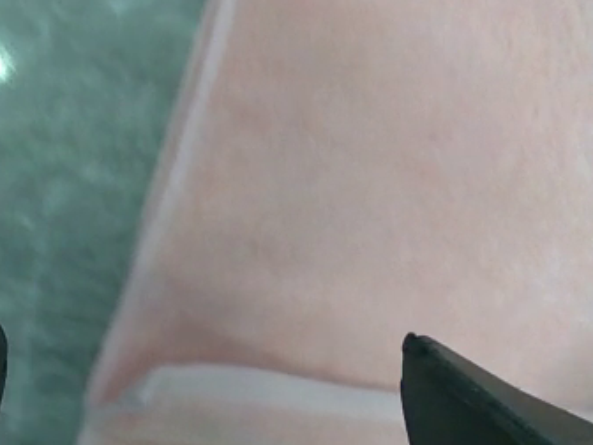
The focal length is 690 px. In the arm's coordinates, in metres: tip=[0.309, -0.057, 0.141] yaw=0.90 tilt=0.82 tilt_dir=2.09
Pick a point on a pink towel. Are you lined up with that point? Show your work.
Pink towel: pixel (484, 119)
Spot straight below the gripper: (90, 267)
Offset right in the picture ≈ 0.180 m
Offset up in the picture ≈ 0.063 m
Picture right, in the arm's axes = (cos(yaw), sin(yaw)) = (cos(0.90), sin(0.90)) = (0.622, 0.783)
Picture up, in the arm's axes = (-sin(yaw), cos(yaw)) = (-0.783, 0.622)
Move = offset right × picture right + offset up × picture up = 0.180 × (0.622, 0.783) + 0.063 × (-0.783, 0.622) = (0.063, 0.180) m
Target = tip + move = (0.309, -0.057) + (0.063, 0.180) = (0.372, 0.123) m
Distance to move = √(0.063² + 0.180²) = 0.191 m
Lined up (within 0.02 m)? 0.191 ≥ 0.02, so no
